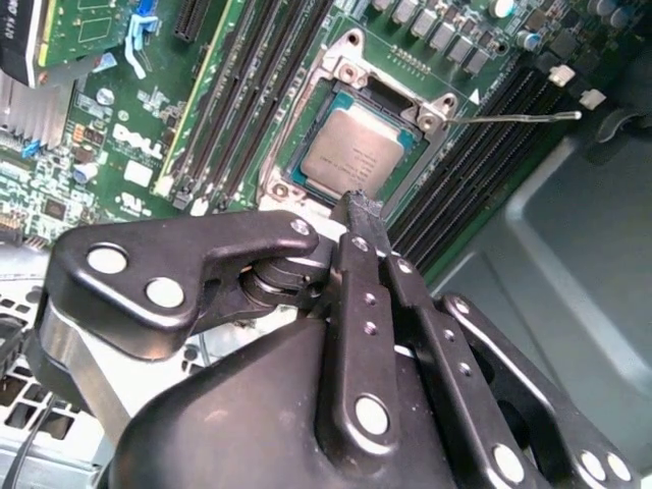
Of the spot at (215, 323) and the spot at (224, 209), which has the smaller depth? Reply in plain English. Answer: The spot at (215, 323), it seems.
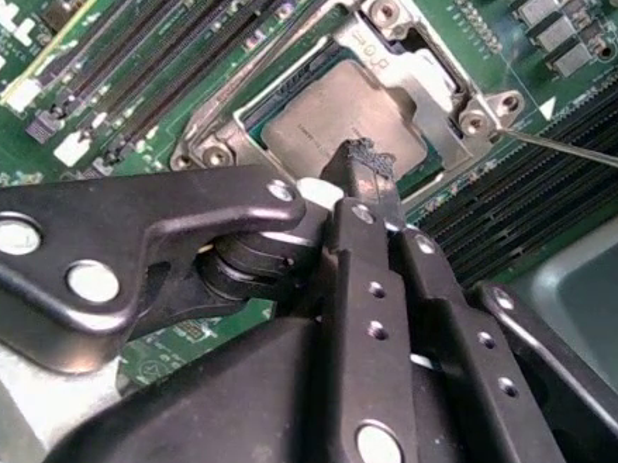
Of the spot at (247, 462) and the spot at (93, 130), which has the smaller depth? Reply in plain English. Answer: The spot at (247, 462), it seems.
